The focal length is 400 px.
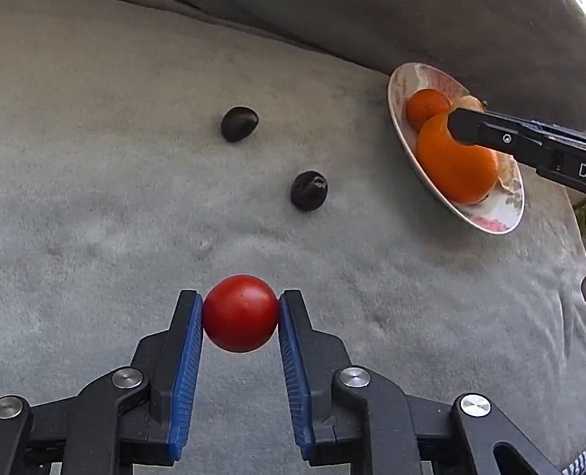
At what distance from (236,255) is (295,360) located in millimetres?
137

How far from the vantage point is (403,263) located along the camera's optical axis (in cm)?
27.8

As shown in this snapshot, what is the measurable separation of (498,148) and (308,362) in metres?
0.164

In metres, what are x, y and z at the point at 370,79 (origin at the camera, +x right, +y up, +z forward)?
(0.075, 0.144, 0.345)

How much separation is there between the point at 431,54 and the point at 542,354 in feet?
1.019

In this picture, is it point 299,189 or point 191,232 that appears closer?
point 191,232

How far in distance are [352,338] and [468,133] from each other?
5.33 inches

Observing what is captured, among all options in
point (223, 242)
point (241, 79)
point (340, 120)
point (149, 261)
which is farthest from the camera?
point (340, 120)

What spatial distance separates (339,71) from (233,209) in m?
0.180

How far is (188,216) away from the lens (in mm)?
216

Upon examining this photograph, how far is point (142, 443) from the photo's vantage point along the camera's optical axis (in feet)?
0.205

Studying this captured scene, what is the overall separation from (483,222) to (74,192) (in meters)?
0.301

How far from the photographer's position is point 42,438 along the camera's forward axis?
0.058 m

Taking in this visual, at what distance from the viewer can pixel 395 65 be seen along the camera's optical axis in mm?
355

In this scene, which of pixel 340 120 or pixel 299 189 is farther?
pixel 340 120

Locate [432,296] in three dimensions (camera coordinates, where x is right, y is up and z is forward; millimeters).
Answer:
(102, -44, 279)

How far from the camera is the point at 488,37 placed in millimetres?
327

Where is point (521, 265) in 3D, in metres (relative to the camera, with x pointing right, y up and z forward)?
(0.230, -0.032, 0.354)

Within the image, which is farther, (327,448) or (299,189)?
(299,189)

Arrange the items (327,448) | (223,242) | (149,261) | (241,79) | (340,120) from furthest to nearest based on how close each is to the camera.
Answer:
1. (340,120)
2. (241,79)
3. (223,242)
4. (149,261)
5. (327,448)

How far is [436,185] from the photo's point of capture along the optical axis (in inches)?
11.72

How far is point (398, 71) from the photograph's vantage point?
1.057 ft

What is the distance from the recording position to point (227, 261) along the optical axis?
217mm
